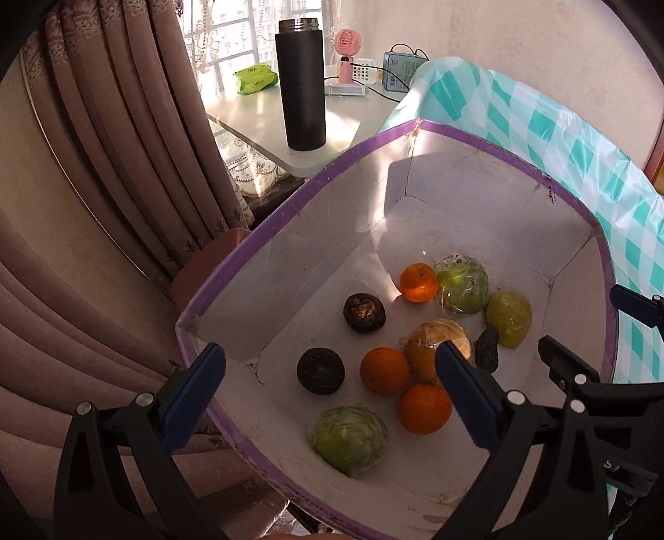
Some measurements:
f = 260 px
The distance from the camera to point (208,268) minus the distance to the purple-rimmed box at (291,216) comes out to 41.2 cm.
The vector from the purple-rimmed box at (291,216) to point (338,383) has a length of 13.5 cm.
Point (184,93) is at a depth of 39.2 cm.
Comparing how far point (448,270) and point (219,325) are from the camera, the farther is point (448,270).
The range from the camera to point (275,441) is 12.1 cm.
